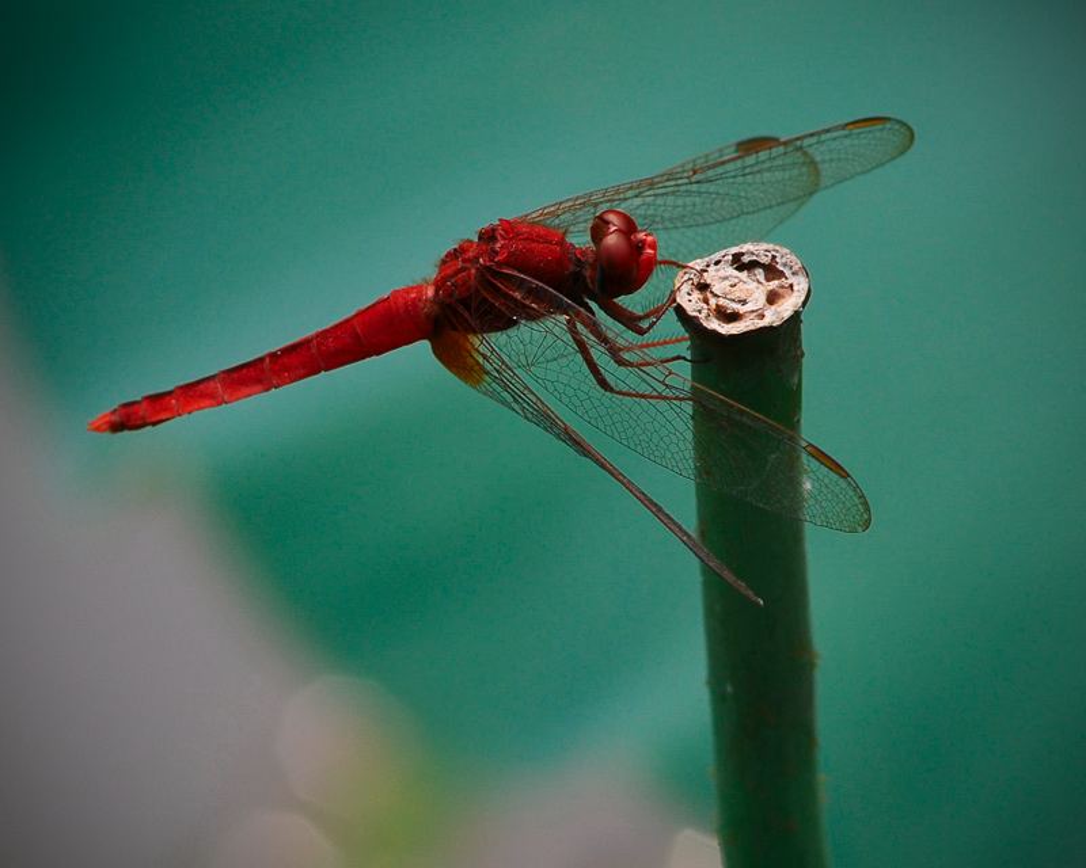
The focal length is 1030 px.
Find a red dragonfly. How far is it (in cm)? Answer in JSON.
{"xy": [570, 342], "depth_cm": 7.2}
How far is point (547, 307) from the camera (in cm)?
7.3
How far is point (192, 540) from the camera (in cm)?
10.2
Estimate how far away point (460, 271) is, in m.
0.07
